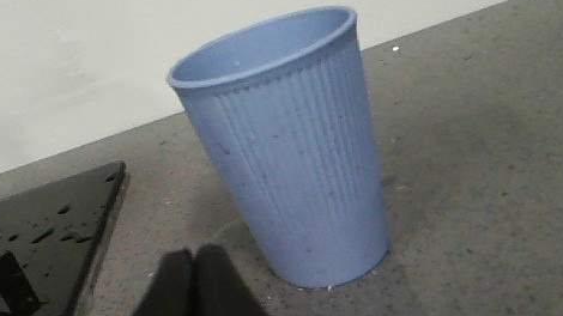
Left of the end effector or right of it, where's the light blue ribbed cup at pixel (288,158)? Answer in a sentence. In the photo, the light blue ribbed cup at pixel (288,158) is found to the right of the gripper.
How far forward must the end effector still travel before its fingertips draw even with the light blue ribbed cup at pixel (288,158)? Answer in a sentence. The remaining forward travel before the fingers are even with the light blue ribbed cup at pixel (288,158) is 10.7cm.
